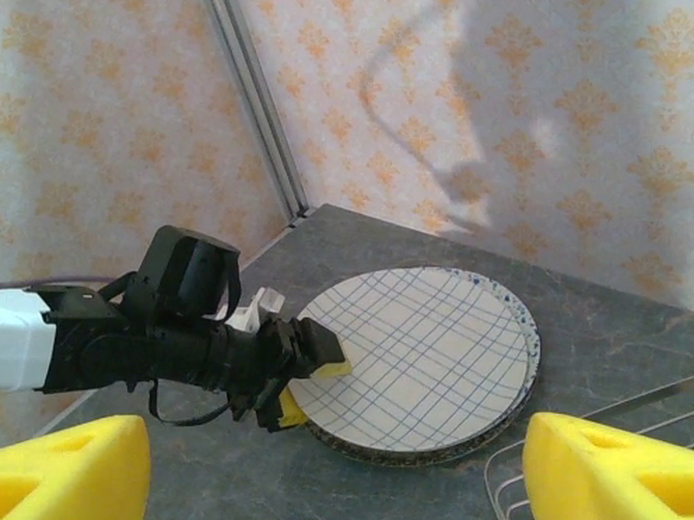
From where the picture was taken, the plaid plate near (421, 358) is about 589 mm away.
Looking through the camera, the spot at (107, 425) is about 85 mm away.
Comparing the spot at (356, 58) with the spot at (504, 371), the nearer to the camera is the spot at (504, 371).
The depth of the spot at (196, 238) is 431 mm.
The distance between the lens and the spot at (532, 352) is 555 mm.
